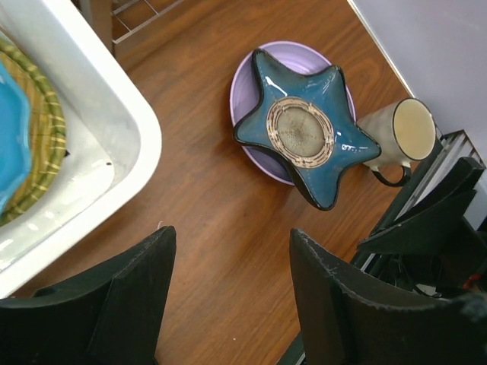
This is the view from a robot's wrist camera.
Tell me if the blue star-shaped plate at (x=301, y=123) is further right than the fingers. (yes/no)
yes
Is the target, the lilac plate at (x=301, y=58), left or right of where the fingers are?
right
